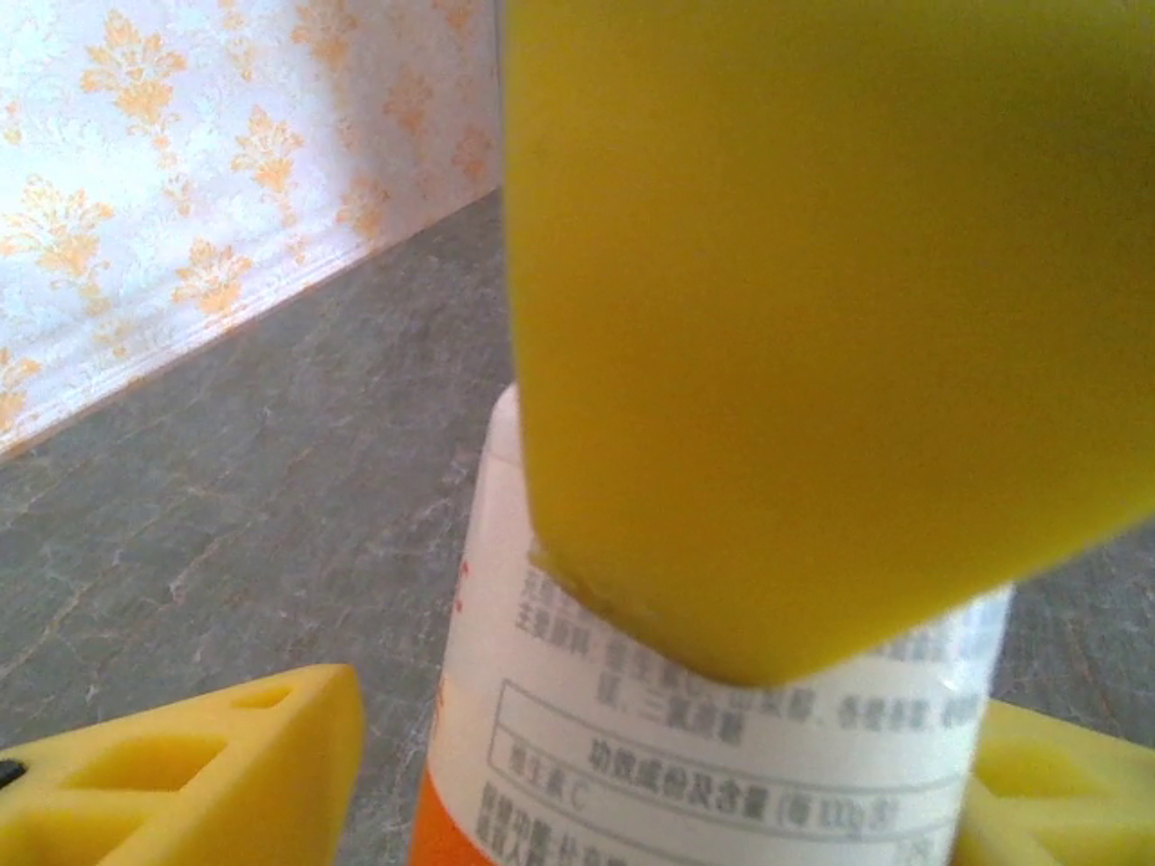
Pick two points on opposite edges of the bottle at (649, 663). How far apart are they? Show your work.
Actual size ≈ 3.7 cm
Endpoints: (452, 625), (977, 728)
Size in pixels = √((977 − 452)² + (728 − 625)²) = 535 px
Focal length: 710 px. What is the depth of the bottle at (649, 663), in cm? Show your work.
Distance = focal length × actual size ÷ size in pixels = 710 × 3.7 ÷ 535 = 4.9 cm
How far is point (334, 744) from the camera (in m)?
0.09
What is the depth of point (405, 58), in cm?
54.8
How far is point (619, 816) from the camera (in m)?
0.04
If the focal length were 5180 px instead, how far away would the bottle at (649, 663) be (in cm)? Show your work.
Distance = focal length × actual size ÷ size in pixels = 5180 × 3.7 ÷ 535 = 35.8 cm
